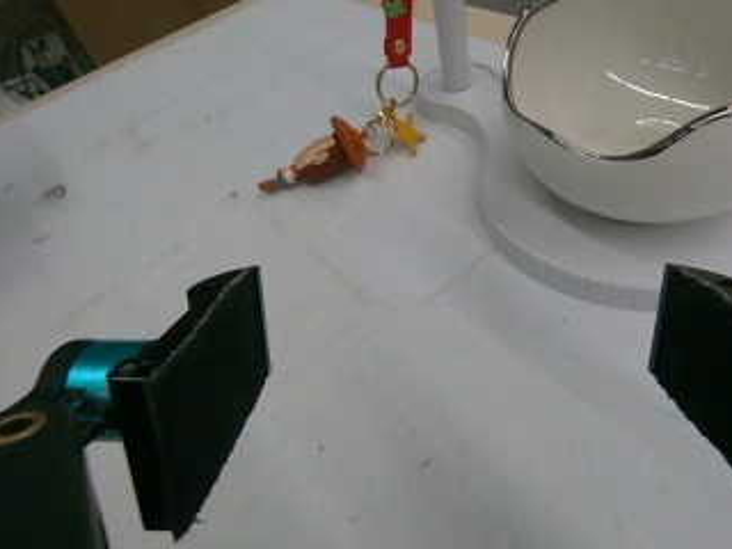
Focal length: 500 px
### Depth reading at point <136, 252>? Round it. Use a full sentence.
Point <136, 252> has a depth from the camera of 13in.

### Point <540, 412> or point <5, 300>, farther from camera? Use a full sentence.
Of point <540, 412> and point <5, 300>, the more distant from the viewpoint is point <5, 300>.

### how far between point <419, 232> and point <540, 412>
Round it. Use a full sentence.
The distance from point <419, 232> to point <540, 412> is 5in.

